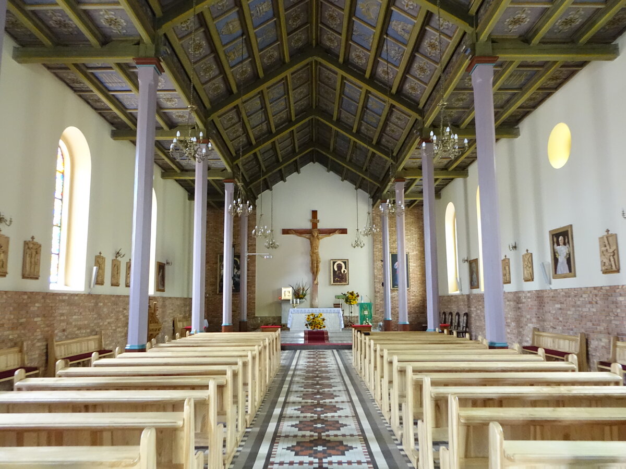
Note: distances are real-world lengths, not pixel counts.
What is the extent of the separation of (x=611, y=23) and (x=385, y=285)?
38.3 ft

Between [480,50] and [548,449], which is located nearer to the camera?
[548,449]

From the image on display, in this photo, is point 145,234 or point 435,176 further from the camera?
point 435,176

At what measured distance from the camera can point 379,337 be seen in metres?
8.95

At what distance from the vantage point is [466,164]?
49.9 feet

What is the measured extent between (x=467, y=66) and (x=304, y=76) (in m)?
6.19

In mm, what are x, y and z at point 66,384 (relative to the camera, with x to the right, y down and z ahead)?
(-1959, 1192, 3832)

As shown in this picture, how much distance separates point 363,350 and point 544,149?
5916 millimetres

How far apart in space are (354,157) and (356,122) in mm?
3666

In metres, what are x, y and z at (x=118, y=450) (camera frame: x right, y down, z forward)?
(-0.85, 0.95, 2.12)

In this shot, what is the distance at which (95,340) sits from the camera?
33.8 feet

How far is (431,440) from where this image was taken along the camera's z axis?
354 cm

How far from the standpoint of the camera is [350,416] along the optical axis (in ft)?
19.6

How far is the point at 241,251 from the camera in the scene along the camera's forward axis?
1738cm

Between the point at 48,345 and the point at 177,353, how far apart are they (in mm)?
3803

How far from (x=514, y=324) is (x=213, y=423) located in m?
10.4

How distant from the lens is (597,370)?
8211 millimetres

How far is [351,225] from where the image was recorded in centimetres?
2055

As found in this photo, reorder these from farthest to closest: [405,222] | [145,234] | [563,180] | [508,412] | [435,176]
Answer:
1. [405,222]
2. [435,176]
3. [563,180]
4. [145,234]
5. [508,412]

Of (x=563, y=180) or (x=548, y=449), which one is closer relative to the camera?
(x=548, y=449)

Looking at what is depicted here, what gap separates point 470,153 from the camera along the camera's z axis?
13953 millimetres

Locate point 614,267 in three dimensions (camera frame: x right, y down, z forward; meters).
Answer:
(4.96, 0.54, 7.92)

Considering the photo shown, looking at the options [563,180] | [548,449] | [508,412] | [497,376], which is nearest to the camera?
[548,449]
